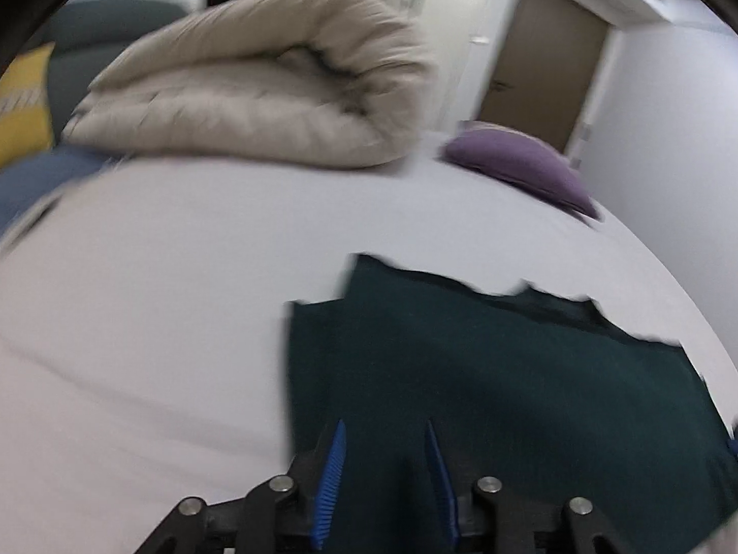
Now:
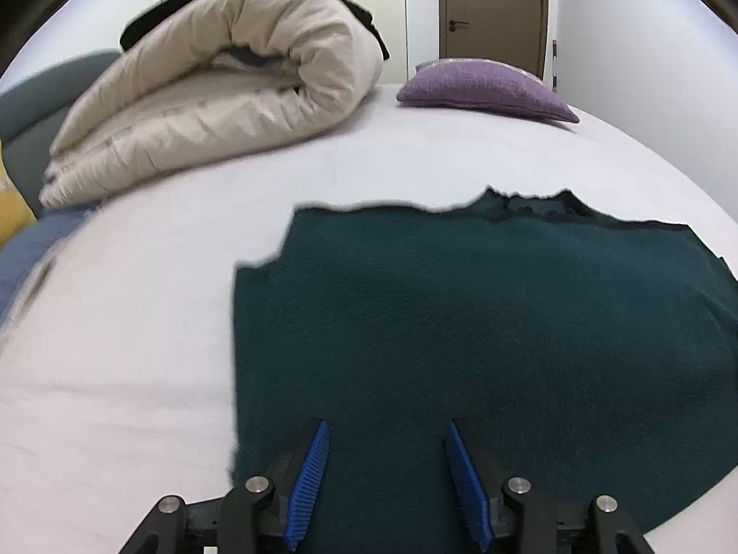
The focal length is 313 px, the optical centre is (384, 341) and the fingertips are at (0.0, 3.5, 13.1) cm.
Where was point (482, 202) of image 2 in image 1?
[521, 296]
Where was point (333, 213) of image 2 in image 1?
[390, 269]
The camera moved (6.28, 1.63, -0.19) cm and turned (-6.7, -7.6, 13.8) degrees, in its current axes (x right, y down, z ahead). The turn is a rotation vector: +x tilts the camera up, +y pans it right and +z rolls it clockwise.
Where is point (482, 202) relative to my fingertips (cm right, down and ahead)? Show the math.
Same point in image 1: (521, 296)
Lens distortion: large, but it has little effect on this depth
Without the rotation = (521, 296) rotated by (6.7, 7.6, -13.8) degrees = (558, 213)
Parallax in x = 558 - 482 = 76 px
Pixels from centre = 558 - 384 = 174 px
Depth = (focal length * move right - pixels from centre * move ahead) / parallax = (313 * 6.28 - 174 * (-0.19)) / 76 = (1965.64 - (-33.06)) / 76 = 1998.7 / 76 = 26.3 cm
Right of the camera ≈ 9.2 cm
Down from the camera ≈ -13.1 cm
Offset = (right, down, depth) - fingertips = (9.2, -13.1, 26.3) - (0.0, 3.5, 13.1) = (9.2, -16.6, 13.2) cm
Between the fingers? no
